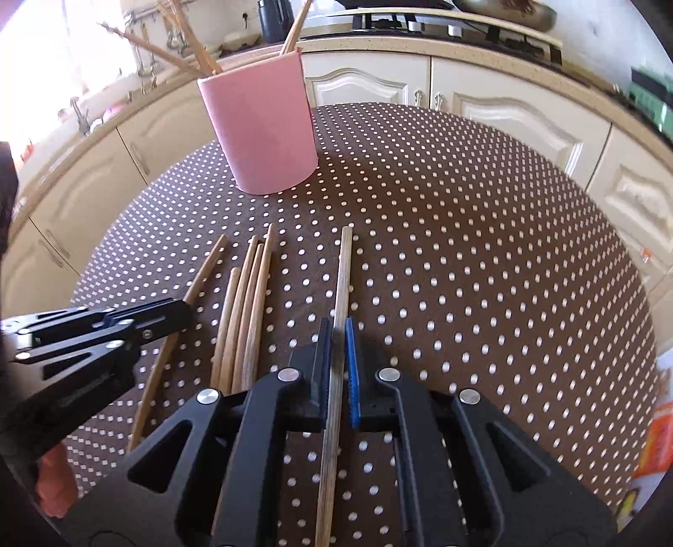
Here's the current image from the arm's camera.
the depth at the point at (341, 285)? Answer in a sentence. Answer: The distance between the lens and the point at (341, 285) is 5.6 in.
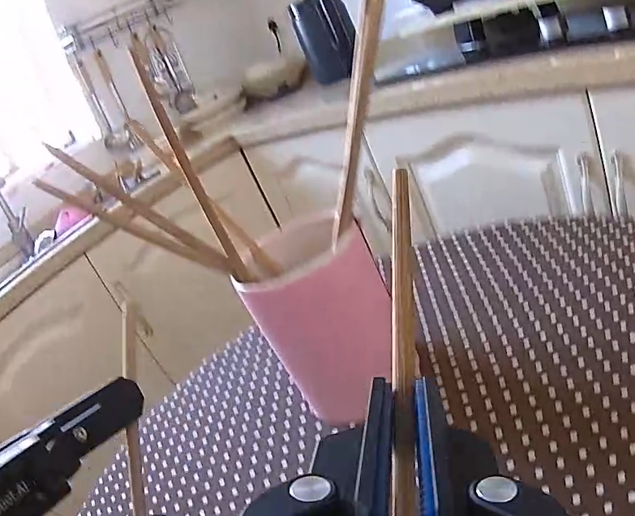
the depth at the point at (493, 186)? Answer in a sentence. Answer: The distance between the lens and the point at (493, 186) is 27.8 in.
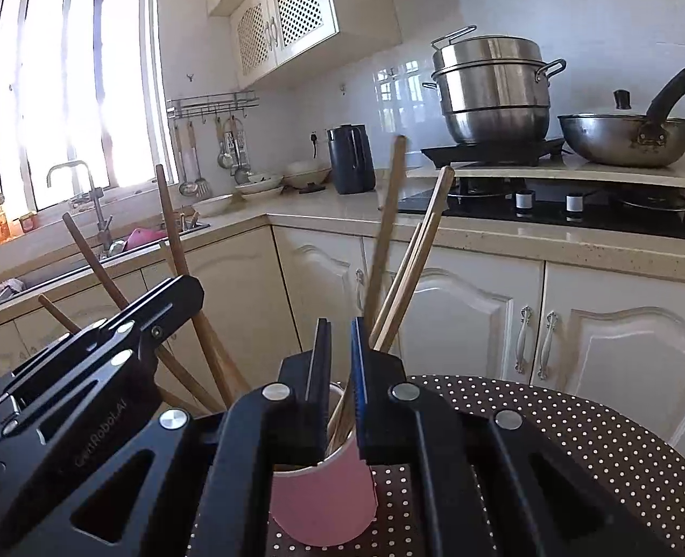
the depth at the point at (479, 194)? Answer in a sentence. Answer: The distance between the lens and the point at (479, 194) is 27.6 in.
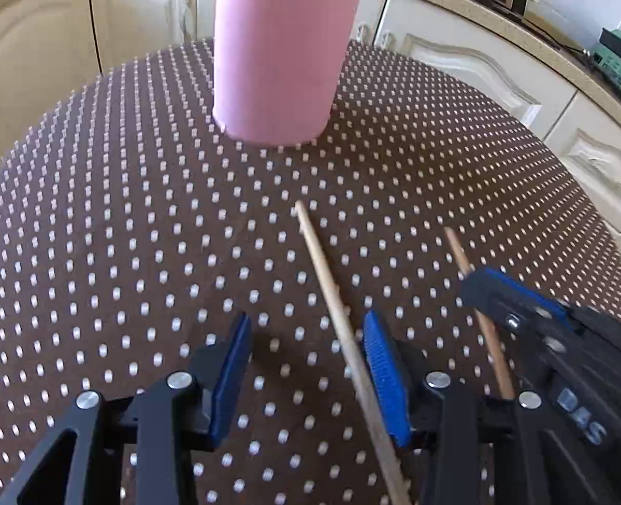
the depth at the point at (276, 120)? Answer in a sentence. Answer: The distance between the lens and the point at (276, 120) is 6.9 in.
